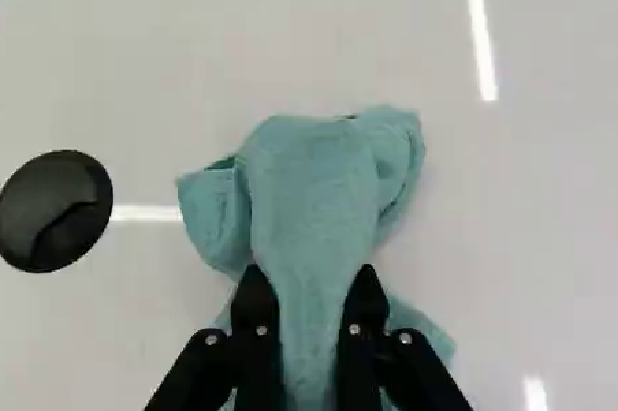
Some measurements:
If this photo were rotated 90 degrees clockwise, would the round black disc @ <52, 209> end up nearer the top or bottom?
top

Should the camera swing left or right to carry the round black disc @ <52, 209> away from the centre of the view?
right

